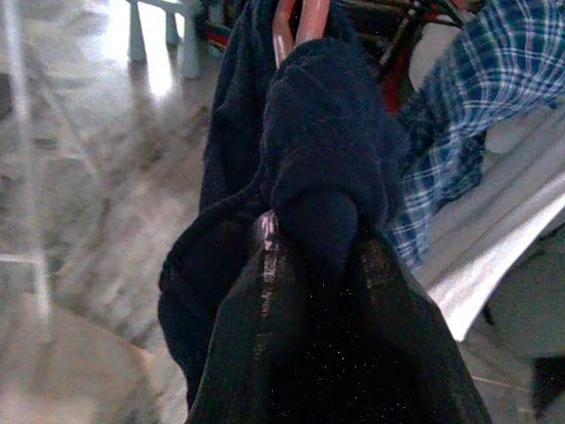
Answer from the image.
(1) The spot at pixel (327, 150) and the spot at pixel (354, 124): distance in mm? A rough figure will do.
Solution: 13 mm
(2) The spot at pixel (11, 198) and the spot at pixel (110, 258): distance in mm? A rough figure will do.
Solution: 349 mm
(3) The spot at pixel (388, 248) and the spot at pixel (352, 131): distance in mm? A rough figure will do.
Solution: 30 mm
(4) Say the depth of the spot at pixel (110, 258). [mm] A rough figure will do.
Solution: 896 mm
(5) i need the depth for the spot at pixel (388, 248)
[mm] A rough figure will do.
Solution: 69 mm
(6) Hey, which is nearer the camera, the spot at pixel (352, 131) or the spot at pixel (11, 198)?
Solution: the spot at pixel (352, 131)
